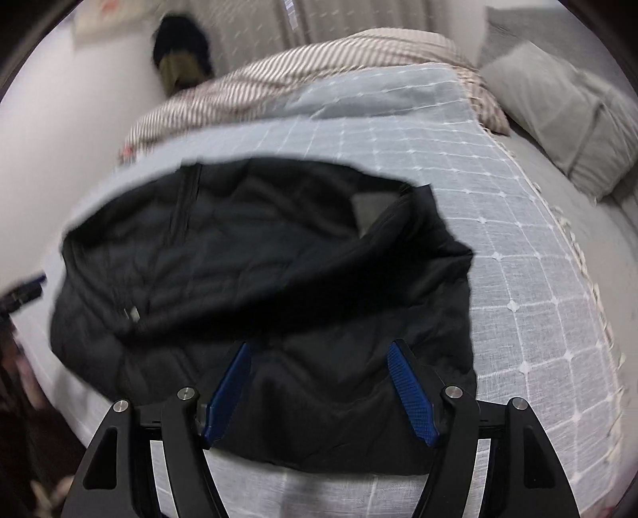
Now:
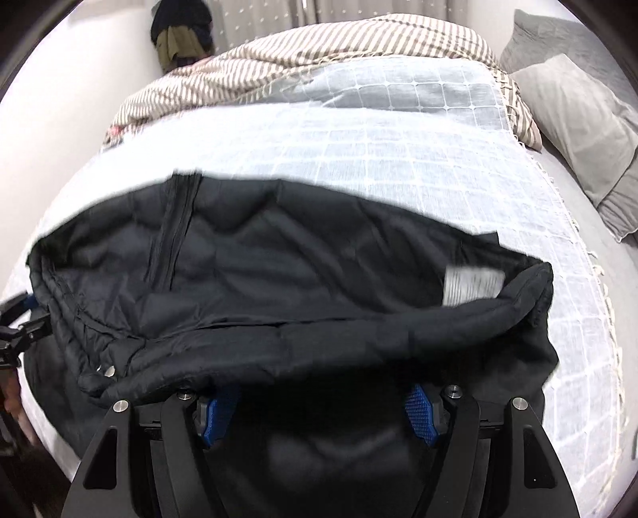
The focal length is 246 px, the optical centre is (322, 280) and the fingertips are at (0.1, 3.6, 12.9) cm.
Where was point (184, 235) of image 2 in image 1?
[193, 203]
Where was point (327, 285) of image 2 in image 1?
[287, 221]
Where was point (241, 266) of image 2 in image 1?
[232, 217]
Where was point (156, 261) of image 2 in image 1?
[175, 223]
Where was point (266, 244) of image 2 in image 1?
[248, 200]
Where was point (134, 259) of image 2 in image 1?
[157, 226]
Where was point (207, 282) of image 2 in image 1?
[210, 231]
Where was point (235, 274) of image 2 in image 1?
[228, 223]
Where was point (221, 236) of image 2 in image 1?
[218, 199]
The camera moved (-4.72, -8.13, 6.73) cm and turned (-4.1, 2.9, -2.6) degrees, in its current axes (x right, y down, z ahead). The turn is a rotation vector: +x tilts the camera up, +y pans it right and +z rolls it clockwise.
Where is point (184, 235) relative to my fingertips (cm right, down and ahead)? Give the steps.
Same point in image 1: (193, 203)
Lens distortion: too large to triangulate
Depth by eye ~ 18.4 cm
Right of the camera ~ -11.8 cm
Down from the camera ~ -3.9 cm
Offset = (right, down, depth) - fingertips = (-11.8, -3.9, 18.4) - (0.1, 3.6, 12.9) = (-11.9, -7.5, 5.5) cm
Between the fingers? no
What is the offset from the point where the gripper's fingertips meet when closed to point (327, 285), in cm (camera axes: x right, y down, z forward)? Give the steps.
Same point in image 1: (287, 221)
Lens distortion: small
With the camera's turn undone = (287, 221) rotated by (4.1, -2.9, 2.6) degrees = (277, 200)
Shift in y = 200 - 285 = -85 px
Pixels from centre = 200 - 280 = -80 px
Depth = (focal length * move down - pixels from centre * move ahead) / shift = (246 * (-8.13) - (-80) * 6.73) / (-85) = (-1999.98 - (-538.4)) / (-85) = -1461.58 / (-85) = 17.2 cm
Right of the camera = (x - centre x) * depth / focal length = (327 - 322) * 17.2 / 246 = 0.3 cm
Down from the camera = (y - centre y) * depth / focal length = (285 - 280) * 17.2 / 246 = 0.3 cm
Offset = (right, down, depth) - fingertips = (0.3, 0.3, 17.2) - (0.1, 3.6, 12.9) = (0.2, -3.3, 4.3) cm
Between the fingers? no
